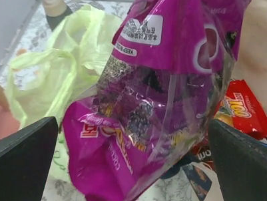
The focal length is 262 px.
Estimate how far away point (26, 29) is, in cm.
73.6
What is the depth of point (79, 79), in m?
0.427
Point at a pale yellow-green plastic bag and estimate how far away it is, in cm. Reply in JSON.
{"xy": [52, 70], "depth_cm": 42.4}
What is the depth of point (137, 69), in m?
0.132
